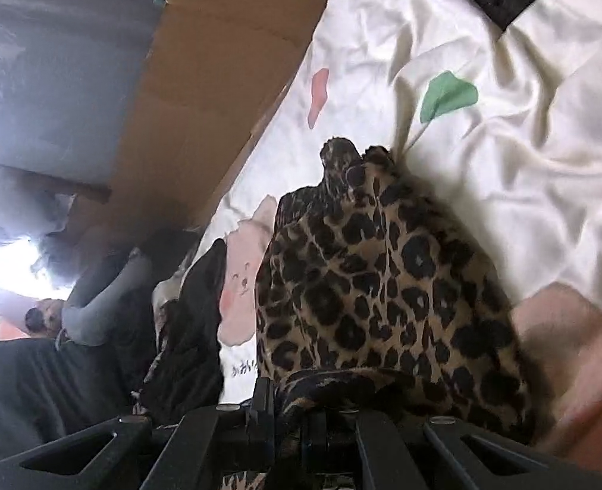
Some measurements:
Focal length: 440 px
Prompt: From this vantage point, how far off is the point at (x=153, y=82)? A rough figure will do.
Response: 0.67 m

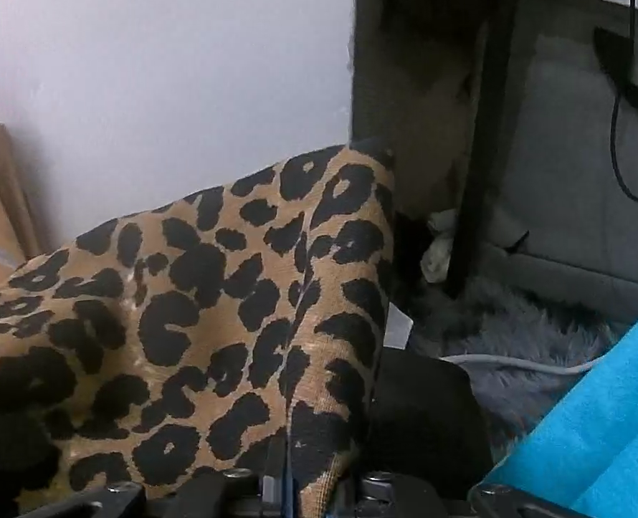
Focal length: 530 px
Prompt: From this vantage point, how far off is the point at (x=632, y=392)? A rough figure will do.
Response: 0.11 m

